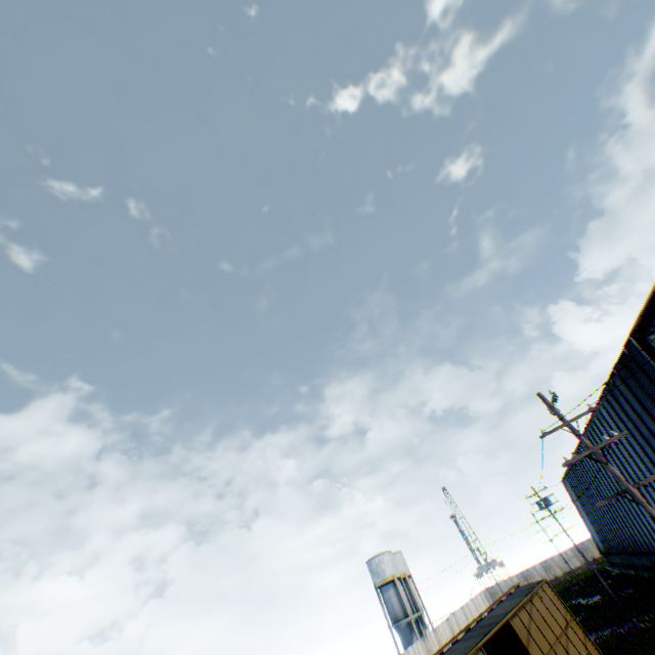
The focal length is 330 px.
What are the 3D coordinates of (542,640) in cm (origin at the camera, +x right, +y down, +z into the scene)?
(922, 1339, 1402)

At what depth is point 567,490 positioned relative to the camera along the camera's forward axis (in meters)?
50.8

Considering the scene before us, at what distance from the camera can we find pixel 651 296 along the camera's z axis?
1848 cm

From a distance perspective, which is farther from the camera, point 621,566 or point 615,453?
point 621,566

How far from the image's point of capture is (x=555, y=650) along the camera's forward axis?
1388cm

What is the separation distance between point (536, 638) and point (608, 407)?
17194 millimetres

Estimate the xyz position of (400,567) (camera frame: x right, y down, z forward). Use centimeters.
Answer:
(1135, 3724, 5081)

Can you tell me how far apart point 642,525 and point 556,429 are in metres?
25.6

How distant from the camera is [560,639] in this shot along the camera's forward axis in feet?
47.9

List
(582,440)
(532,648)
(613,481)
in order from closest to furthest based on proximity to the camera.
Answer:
(582,440) → (532,648) → (613,481)

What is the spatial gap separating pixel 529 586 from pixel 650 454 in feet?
40.3

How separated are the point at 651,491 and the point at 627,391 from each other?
359 inches

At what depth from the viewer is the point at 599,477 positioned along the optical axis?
3266 centimetres

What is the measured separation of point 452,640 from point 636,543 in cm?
2990

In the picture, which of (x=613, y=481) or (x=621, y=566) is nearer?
(x=613, y=481)

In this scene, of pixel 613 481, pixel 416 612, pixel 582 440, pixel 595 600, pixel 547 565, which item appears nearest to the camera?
pixel 582 440

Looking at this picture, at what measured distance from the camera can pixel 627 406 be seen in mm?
21188

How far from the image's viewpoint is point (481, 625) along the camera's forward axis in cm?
1393

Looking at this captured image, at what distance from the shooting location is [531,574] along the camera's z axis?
61094 millimetres

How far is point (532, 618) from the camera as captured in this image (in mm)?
14609

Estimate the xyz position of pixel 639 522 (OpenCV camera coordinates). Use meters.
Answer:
(26.20, 16.39, 27.53)

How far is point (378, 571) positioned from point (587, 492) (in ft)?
96.0

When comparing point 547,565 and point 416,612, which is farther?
point 547,565
